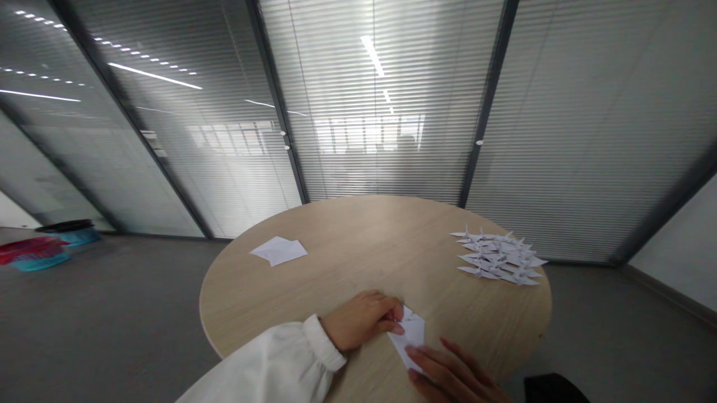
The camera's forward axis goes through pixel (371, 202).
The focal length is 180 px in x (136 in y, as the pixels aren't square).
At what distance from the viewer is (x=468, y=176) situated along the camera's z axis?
1.075 metres

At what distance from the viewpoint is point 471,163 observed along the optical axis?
1.024m

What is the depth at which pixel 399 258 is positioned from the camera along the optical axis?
444 mm

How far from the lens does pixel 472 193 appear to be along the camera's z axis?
1115mm

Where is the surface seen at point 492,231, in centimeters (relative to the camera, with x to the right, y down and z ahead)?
(36.7, 11.6, 54.1)

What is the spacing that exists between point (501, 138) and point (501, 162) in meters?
0.169

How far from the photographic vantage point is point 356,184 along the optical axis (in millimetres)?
2209

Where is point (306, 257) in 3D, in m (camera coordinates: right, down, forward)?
(-0.166, 0.189, 0.461)

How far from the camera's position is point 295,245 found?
0.507 meters

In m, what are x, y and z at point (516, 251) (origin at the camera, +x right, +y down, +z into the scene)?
(0.365, 0.164, 0.451)

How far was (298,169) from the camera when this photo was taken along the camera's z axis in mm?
1211

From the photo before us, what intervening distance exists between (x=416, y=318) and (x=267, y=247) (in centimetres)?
42.5

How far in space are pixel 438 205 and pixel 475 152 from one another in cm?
52.4

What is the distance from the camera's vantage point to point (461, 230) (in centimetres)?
57.0

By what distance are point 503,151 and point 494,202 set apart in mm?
388

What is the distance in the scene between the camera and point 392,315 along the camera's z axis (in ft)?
0.959

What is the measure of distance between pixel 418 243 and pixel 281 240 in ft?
1.311

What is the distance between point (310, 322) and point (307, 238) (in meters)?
0.340
